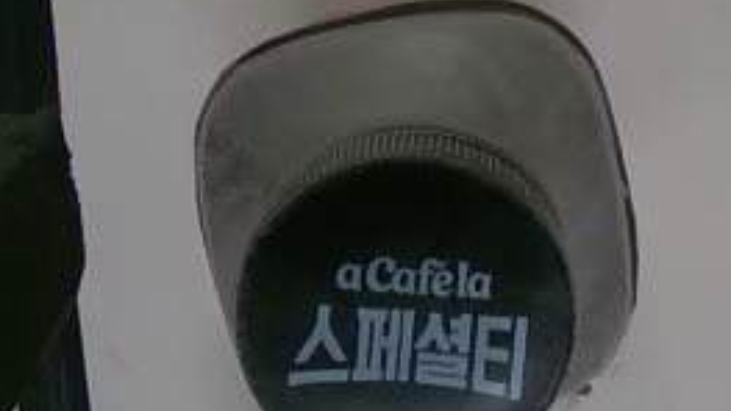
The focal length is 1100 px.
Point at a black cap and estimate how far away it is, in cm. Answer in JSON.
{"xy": [404, 306], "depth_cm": 12.3}
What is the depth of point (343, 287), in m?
0.12
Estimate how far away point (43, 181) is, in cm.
10.8
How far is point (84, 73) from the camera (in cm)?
27.9
